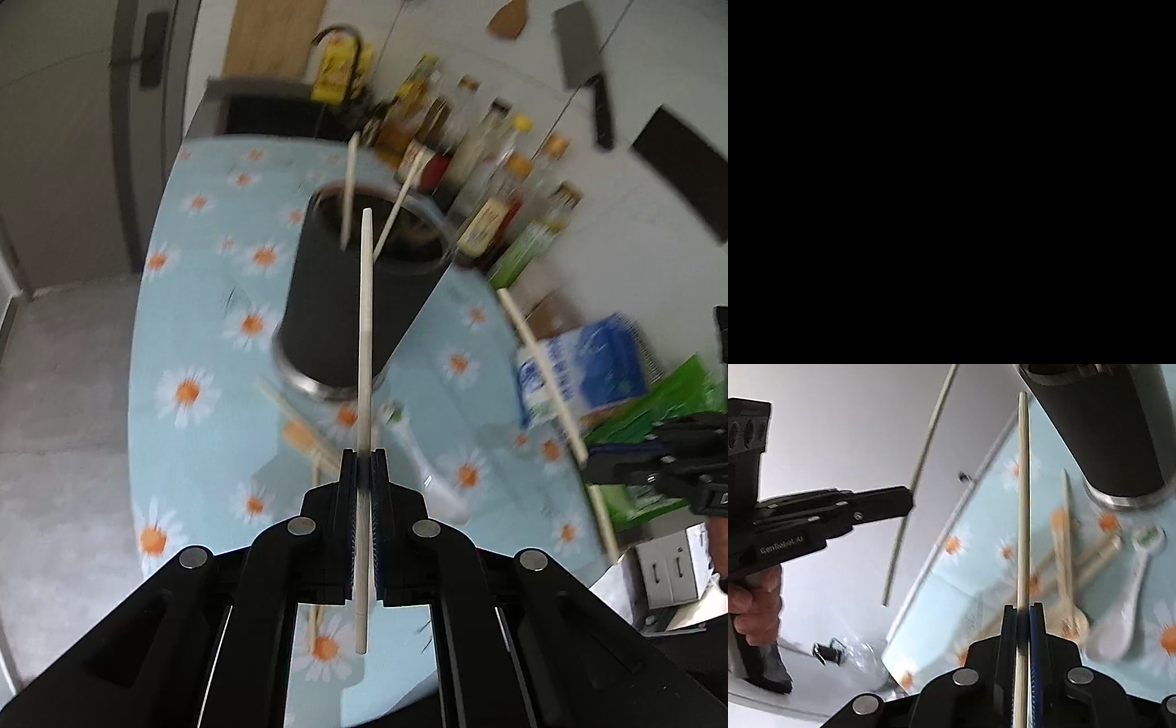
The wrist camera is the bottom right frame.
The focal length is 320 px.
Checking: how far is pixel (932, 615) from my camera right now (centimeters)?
~39.4 centimeters.
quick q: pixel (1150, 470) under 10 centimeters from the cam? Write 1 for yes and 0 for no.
0
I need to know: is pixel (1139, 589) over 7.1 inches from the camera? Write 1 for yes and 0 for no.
1
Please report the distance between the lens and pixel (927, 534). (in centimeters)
~172.1 centimeters.
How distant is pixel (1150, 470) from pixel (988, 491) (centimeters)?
~22.8 centimeters.
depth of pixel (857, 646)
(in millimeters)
~1363 millimeters.
